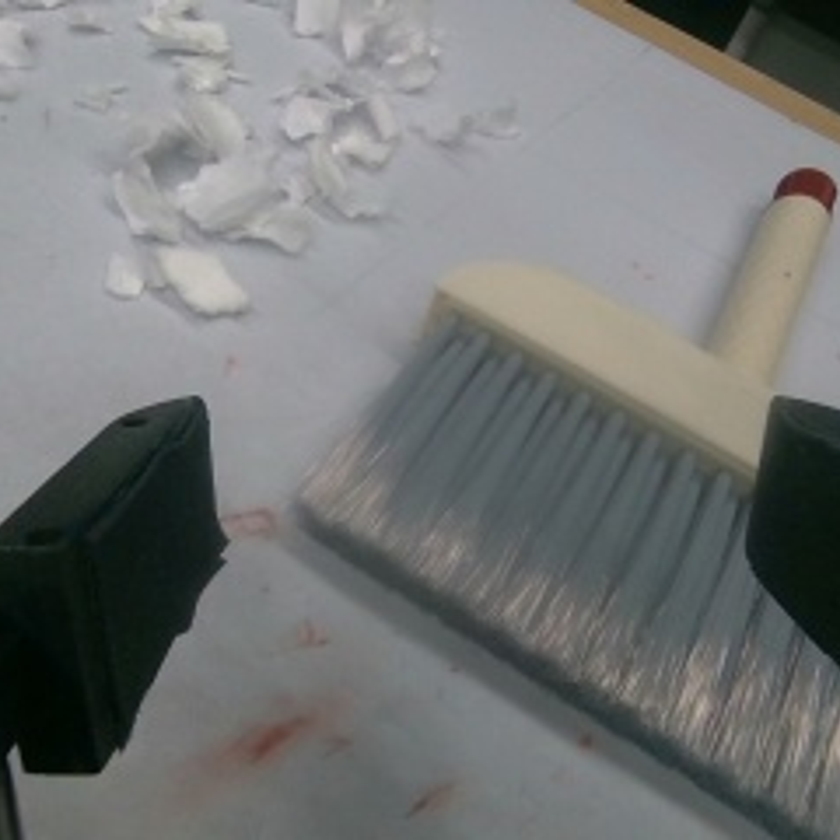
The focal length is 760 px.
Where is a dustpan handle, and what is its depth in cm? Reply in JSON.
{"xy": [771, 285], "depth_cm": 25.6}
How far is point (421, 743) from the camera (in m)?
0.143
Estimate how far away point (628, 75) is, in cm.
35.4
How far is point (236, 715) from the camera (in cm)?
13.8
